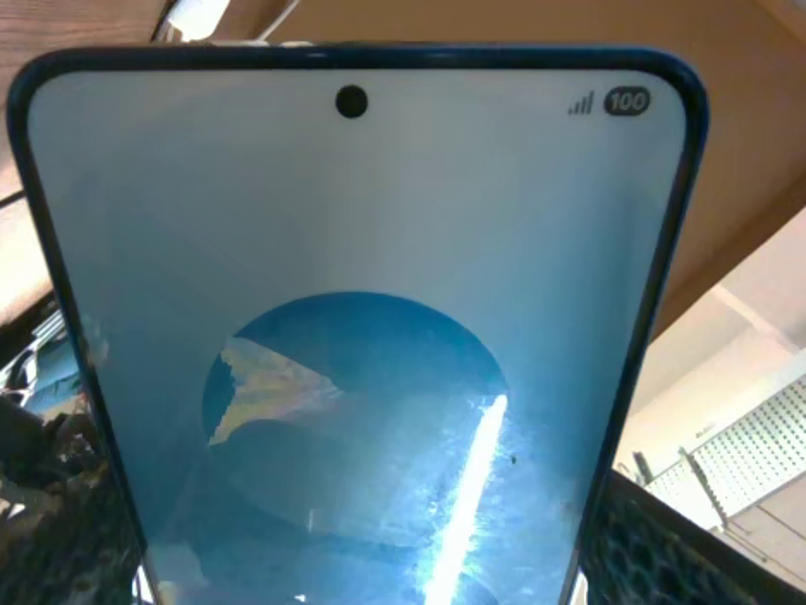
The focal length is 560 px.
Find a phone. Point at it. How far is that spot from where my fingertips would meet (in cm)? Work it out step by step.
Where the fingertips would meet: pixel (363, 494), depth ~ 9.5 cm
Phone: pixel (358, 226), depth ~ 6.8 cm
Forward = object depth - fingertip depth = 6.8 - 9.5 = -2.7 cm
Right of the fingertips ~ 0.0 cm
Down from the fingertips ~ -4.2 cm
Straight-line distance = sqrt(forward**2 + right**2 + down**2) = sqrt((-2.7)**2 + 0.0**2 + (-4.2)**2) = 5.0 cm
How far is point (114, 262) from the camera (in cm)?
7.0
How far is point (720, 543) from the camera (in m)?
0.070
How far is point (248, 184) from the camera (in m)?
0.066
